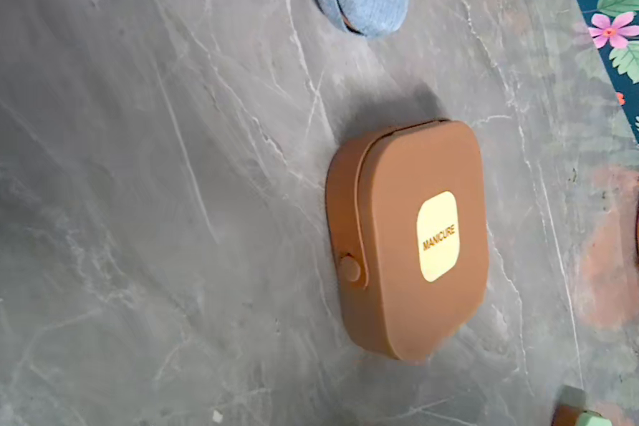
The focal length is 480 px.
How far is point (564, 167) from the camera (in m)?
0.459
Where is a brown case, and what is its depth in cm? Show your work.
Location: (408, 245)
Opposite edges: (398, 127), (421, 360)
Size in the image = sqrt((421 - 398)**2 + (360 - 127)**2) = 234 px
Real size ~ 10.8 cm
Depth = focal length * real size / size in the image = 480 * 10.8 / 234 = 22.2 cm
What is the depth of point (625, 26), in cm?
52.1
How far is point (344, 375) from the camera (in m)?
0.240
